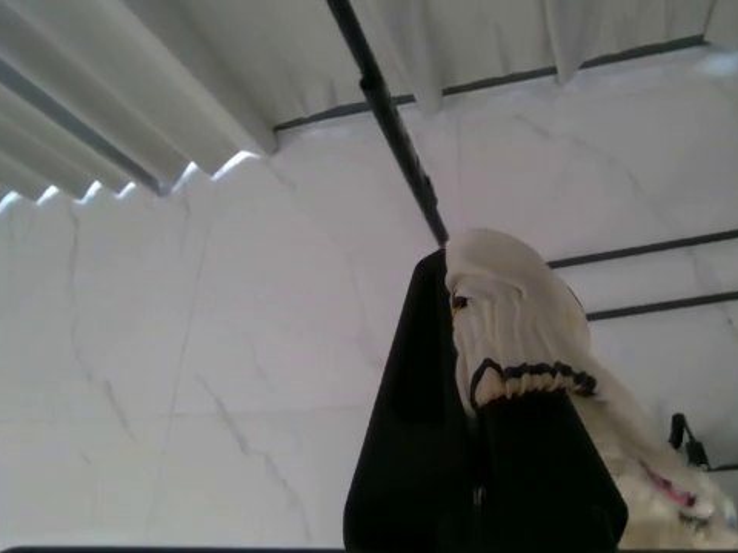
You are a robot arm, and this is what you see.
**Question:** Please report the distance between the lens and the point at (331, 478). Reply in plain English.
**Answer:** About 1139 millimetres from the camera.

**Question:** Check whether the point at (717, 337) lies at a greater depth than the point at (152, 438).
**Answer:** no

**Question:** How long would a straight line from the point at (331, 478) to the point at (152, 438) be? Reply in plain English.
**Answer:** Just about 522 millimetres.

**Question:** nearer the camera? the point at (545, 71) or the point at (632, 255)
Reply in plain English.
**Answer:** The point at (632, 255) is closer.

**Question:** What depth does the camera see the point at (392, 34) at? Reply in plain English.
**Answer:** 1242 millimetres.

